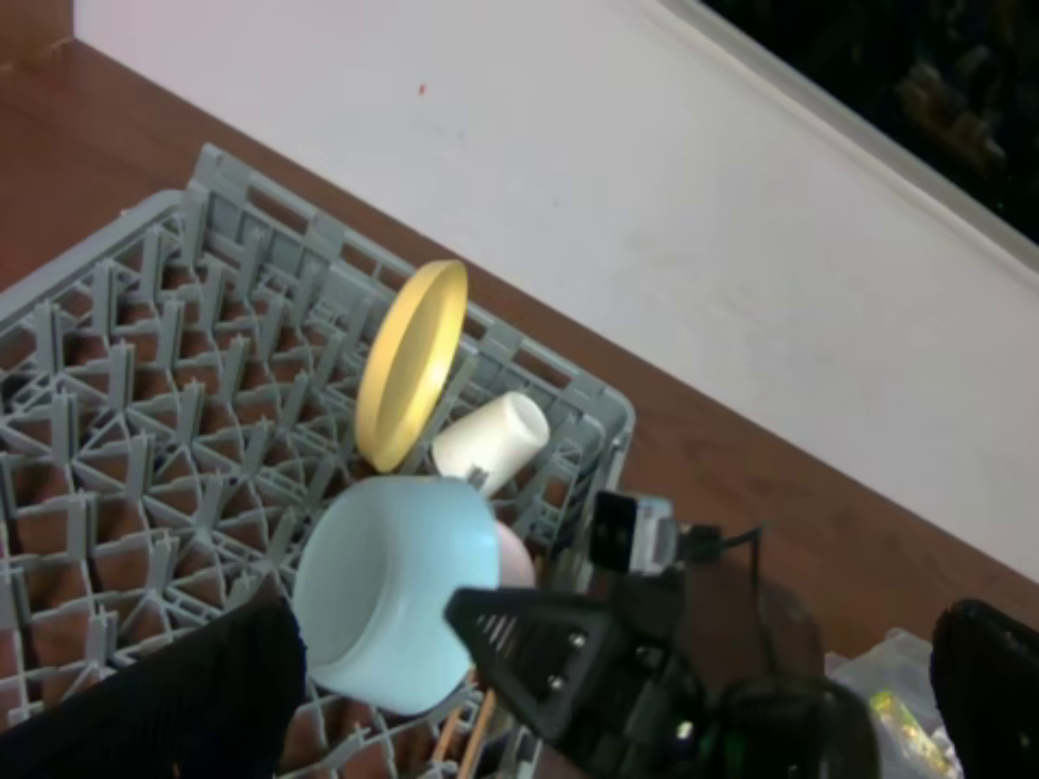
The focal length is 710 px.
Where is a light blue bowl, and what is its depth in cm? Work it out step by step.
Pixel: (401, 544)
Edge pixels: (356, 697), (431, 478)
Apparent size = √((431 - 356)² + (697 - 478)²) = 231 px
Real size ≈ 10.4 cm
Depth = focal length · real size / apparent size = 710 · 10.4 / 231 = 32.0 cm
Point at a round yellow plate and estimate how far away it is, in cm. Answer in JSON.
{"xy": [421, 327], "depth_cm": 55.7}
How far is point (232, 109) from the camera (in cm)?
78.0
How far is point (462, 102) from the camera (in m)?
0.73
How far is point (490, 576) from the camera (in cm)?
34.0
